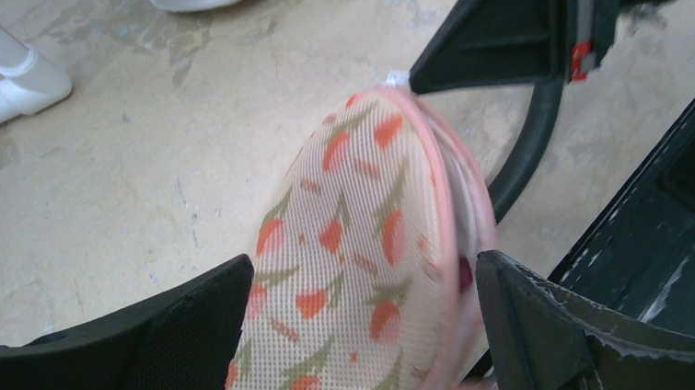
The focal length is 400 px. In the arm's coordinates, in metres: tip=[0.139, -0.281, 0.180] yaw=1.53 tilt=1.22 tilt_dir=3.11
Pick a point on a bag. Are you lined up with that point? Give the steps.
Bag: at (361, 334)
Going straight down, the gripper lands at: (377, 287)
Error right in the picture: about -0.009 m
Error up in the picture: about -0.022 m
Picture right, in the arm's axes = (cos(yaw), sin(yaw)) = (cos(1.53), sin(1.53)) = (0.041, 0.999)
Picture up, in the arm's axes = (-sin(yaw), cos(yaw)) = (-0.999, 0.041)
Move = error right * picture right + error up * picture up = -0.009 * (0.041, 0.999) + (-0.022) * (-0.999, 0.041) = (0.022, -0.010) m
New position = tip + move = (0.139, -0.281) + (0.022, -0.010) = (0.161, -0.291) m
Length of the move = sqrt(0.022^2 + (-0.010)^2) = 0.024 m
Lined up (within 0.02 m)? 0.024 >= 0.02, so no
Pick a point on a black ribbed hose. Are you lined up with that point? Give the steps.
Black ribbed hose: at (507, 185)
Going straight down, the gripper lands at: (377, 287)
Error right in the picture: about 0.098 m
Error up in the picture: about 0.093 m
Picture right, in the arm's axes = (cos(yaw), sin(yaw)) = (cos(1.53), sin(1.53)) = (0.041, 0.999)
Picture up, in the arm's axes = (-sin(yaw), cos(yaw)) = (-0.999, 0.041)
Move = error right * picture right + error up * picture up = 0.098 * (0.041, 0.999) + 0.093 * (-0.999, 0.041) = (-0.089, 0.102) m
New position = tip + move = (0.139, -0.281) + (-0.089, 0.102) = (0.050, -0.179) m
Length of the move = sqrt((-0.089)^2 + 0.102^2) = 0.135 m
Lined up (within 0.02 m)? 0.135 >= 0.02, so no
